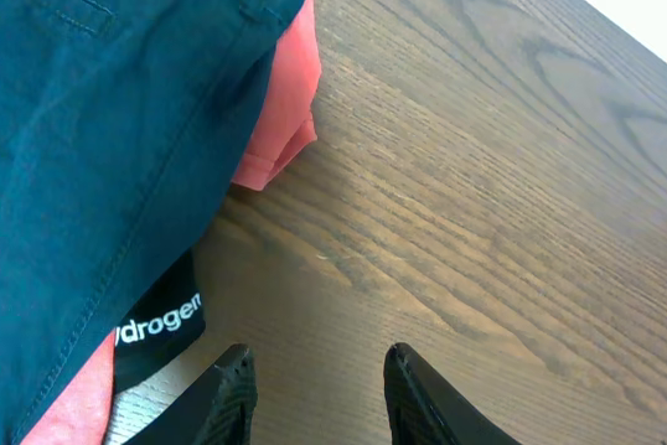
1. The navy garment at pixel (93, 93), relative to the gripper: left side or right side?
Left.
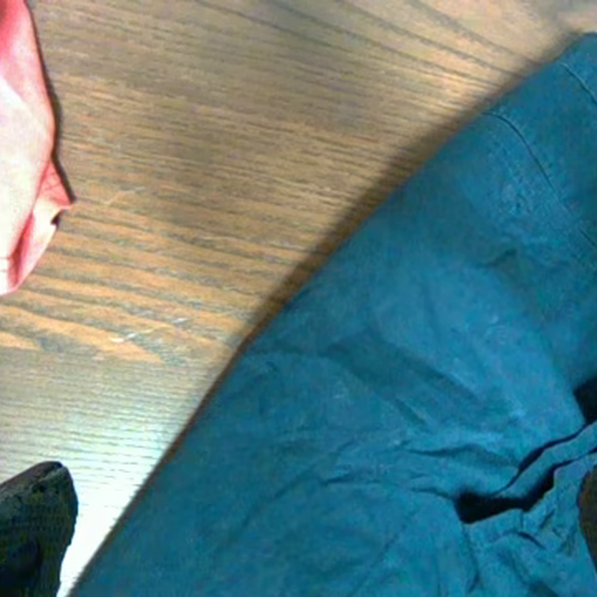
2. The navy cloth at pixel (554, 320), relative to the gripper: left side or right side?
Right.
